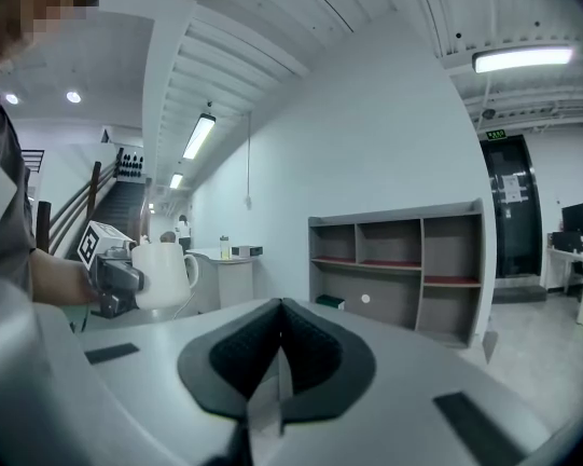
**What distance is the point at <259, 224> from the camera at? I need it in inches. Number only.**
67.5

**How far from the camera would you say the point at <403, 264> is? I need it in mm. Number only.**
715

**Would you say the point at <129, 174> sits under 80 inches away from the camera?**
no

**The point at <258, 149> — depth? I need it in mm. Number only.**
1731

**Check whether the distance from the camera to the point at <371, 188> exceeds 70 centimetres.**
yes

